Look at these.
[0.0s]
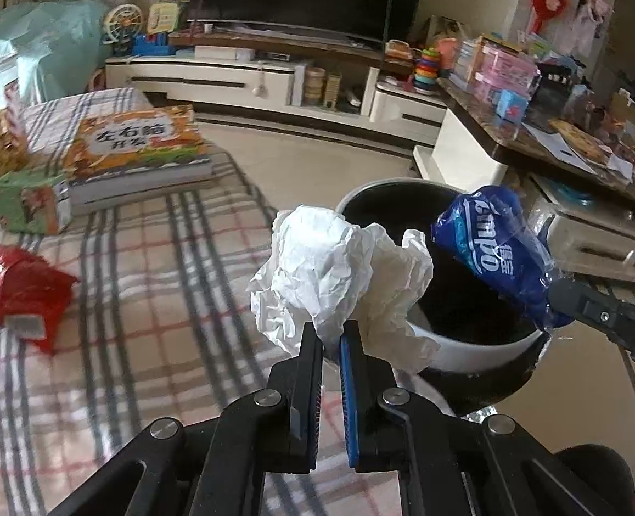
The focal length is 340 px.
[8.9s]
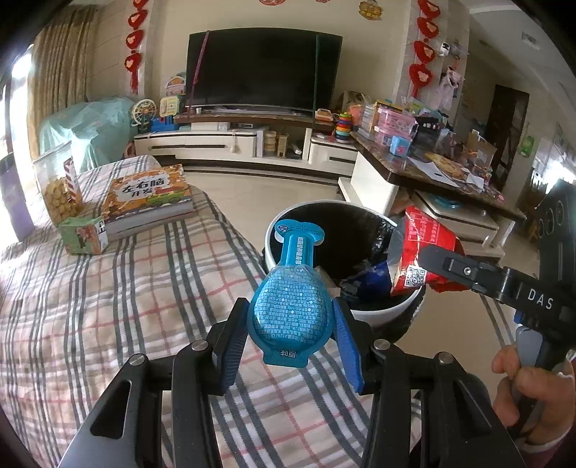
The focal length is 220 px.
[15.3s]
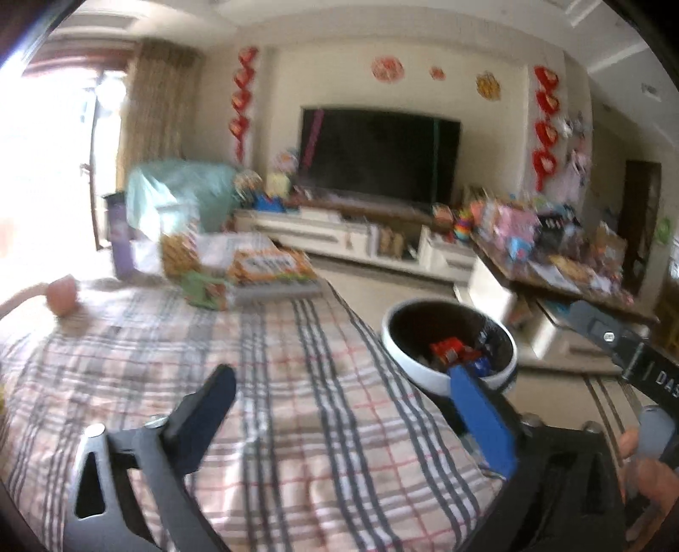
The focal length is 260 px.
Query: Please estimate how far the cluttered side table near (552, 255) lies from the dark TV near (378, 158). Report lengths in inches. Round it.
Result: 51 in
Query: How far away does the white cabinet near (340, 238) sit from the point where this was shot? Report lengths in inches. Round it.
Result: 72 in
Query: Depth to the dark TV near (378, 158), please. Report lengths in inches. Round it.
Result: 66 in
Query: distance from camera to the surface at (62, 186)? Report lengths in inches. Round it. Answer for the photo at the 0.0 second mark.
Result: 9 in
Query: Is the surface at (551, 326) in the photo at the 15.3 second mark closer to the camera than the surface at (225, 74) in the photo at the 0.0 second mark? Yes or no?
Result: yes
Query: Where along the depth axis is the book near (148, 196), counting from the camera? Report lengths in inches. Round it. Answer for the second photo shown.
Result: 12 in
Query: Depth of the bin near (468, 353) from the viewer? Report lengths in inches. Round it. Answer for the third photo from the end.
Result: 7 in
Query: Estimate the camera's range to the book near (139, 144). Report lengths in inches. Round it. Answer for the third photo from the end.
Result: 12 in
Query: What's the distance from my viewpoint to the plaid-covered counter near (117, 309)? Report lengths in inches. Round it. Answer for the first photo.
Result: 8 in
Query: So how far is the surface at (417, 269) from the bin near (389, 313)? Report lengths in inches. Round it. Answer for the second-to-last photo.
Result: 3 in
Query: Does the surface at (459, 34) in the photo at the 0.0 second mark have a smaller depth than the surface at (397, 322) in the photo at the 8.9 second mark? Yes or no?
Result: no
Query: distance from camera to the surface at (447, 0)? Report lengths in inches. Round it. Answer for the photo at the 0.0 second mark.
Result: 53 in
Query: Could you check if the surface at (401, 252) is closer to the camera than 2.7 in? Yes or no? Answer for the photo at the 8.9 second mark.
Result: no
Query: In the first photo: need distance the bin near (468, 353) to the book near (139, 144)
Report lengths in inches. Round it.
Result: 14 in
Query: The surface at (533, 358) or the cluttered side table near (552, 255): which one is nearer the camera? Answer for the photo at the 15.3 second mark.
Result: the surface at (533, 358)
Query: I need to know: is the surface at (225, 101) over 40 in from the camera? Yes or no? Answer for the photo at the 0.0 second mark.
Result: yes
